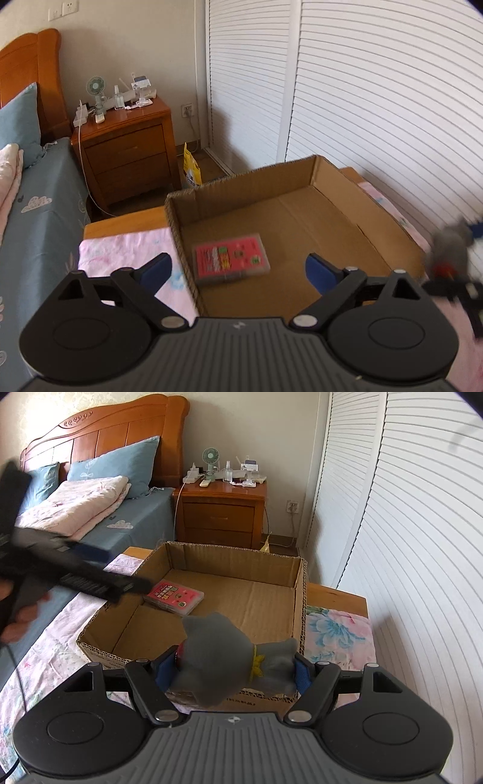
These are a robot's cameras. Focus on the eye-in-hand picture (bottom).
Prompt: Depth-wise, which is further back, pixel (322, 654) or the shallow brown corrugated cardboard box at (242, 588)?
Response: shallow brown corrugated cardboard box at (242, 588)

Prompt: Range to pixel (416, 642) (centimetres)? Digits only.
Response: 31.6

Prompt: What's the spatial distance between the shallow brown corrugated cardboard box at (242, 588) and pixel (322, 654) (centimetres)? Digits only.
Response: 17.6

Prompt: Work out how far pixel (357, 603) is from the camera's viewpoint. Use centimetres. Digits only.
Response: 39.4

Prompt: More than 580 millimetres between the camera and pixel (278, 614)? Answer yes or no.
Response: no

